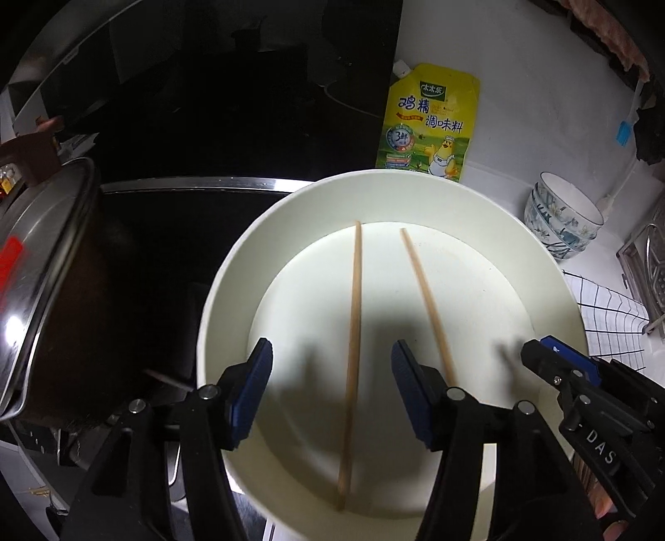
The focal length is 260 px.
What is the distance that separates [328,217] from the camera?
0.217 metres

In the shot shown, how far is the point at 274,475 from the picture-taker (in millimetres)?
115

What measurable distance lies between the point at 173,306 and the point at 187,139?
0.215 metres

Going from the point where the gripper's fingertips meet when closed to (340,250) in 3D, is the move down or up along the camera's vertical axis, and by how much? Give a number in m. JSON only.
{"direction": "up", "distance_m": 0.060}

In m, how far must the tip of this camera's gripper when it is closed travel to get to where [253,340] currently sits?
0.077

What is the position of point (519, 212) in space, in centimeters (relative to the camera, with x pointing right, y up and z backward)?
(30.3, 10.8, -32.0)

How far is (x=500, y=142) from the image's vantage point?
0.268m

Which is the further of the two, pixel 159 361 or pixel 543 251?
pixel 543 251

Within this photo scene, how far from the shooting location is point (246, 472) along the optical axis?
95 mm

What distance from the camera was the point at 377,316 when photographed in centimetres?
19.5

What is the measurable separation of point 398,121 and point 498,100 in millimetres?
151

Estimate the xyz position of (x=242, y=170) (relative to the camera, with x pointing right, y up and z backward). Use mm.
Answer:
(-114, 138, -291)

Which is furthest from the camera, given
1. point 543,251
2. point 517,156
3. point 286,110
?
point 517,156

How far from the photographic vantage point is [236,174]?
0.297 meters

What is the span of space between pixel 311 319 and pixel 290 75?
0.229 m

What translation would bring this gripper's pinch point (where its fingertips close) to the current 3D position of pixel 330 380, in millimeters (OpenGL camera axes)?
(-1, -36, -38)

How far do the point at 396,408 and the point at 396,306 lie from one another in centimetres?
8.1

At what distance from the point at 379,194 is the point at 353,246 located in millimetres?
54

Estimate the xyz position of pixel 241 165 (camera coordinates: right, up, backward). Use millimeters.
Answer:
(-115, 143, -284)

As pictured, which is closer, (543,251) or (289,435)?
(289,435)

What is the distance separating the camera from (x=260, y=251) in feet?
0.580

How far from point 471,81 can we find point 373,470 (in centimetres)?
40.7

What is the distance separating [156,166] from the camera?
0.290 m

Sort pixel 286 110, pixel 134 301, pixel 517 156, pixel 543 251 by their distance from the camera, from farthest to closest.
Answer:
1. pixel 517 156
2. pixel 286 110
3. pixel 543 251
4. pixel 134 301

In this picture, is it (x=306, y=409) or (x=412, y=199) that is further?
(x=412, y=199)

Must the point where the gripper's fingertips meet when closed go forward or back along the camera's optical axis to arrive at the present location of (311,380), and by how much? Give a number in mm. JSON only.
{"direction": "forward", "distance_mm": 37}

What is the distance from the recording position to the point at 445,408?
7.0 centimetres
